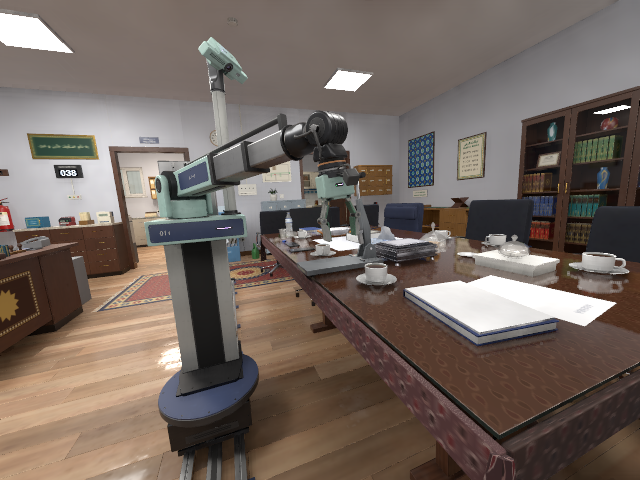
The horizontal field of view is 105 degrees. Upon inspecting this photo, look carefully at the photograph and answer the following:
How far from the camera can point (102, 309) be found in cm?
273.5

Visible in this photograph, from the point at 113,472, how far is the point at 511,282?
169.8 cm

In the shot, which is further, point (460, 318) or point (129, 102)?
point (129, 102)

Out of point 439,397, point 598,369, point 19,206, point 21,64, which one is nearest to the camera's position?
point 439,397

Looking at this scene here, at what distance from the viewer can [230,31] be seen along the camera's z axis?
280.0 cm

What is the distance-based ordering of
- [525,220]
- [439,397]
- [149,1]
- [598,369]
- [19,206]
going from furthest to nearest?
[19,206]
[149,1]
[525,220]
[598,369]
[439,397]

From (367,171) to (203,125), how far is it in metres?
3.498

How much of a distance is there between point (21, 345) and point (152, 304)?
3.152 ft

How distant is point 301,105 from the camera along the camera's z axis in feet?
16.595

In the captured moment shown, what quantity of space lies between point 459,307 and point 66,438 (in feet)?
6.017

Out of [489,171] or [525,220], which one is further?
[489,171]

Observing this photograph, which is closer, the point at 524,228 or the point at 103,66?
the point at 524,228

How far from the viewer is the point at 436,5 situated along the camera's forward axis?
2581 mm

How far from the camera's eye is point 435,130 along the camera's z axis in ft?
16.689

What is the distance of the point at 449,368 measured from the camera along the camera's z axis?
42.5 cm

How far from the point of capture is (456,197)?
4.783 m

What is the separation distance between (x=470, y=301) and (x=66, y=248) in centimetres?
343.3

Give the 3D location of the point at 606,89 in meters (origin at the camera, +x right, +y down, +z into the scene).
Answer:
(3.237, -1.700, 2.799)

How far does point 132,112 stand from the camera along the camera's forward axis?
4.283 metres

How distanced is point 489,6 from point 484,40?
26.96 inches

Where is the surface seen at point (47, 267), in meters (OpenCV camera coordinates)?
(-2.488, 0.251, 2.262)

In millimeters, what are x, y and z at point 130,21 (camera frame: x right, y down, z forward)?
(-1968, -2269, 2572)

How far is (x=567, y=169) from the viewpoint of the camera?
2.932 meters
